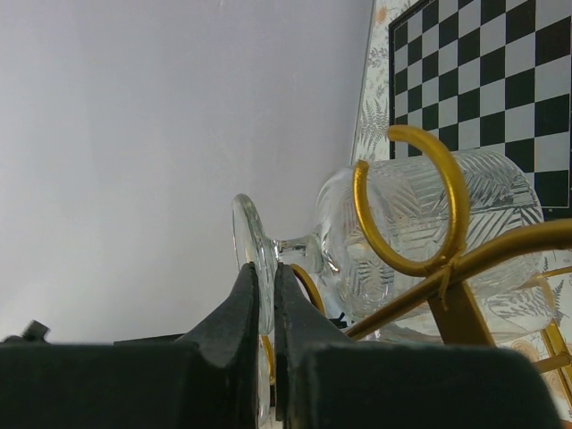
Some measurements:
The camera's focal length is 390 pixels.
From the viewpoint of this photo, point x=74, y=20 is 67 centimeters away.
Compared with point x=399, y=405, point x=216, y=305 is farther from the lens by 93 centimeters.
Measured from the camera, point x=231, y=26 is 75 centimeters away.
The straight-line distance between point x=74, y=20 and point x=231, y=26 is 28 centimeters.
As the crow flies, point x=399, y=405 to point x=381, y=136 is 72 centimeters.
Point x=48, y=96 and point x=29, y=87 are 3 centimeters apart.
